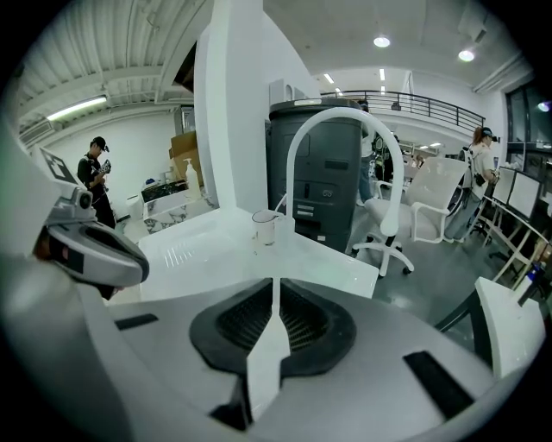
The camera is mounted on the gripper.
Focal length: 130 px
Depth estimate for the cup @ (265, 228), please. Answer in centimetres. Roughly is fine. -> 38 centimetres
Kindly provide the distance between the cup @ (265, 228) and the tall white arched faucet @ (346, 113). Answer in centimetres. Roughly is fine. -> 32 centimetres
what depth is the tall white arched faucet @ (346, 113) at
Answer in centimetres. Roughly is fine. -> 14 centimetres
Is the point at (318, 155) farther from the camera than the point at (258, 290), or is it the other way around? -> the point at (318, 155)
So how far is the point at (347, 120) from the point at (262, 231)? Answer in centimetres. Roughly is fine. -> 65 centimetres
Estimate how far from the lens the point at (235, 124) is. Answer in centimetres. Roughly is fine. -> 51 centimetres
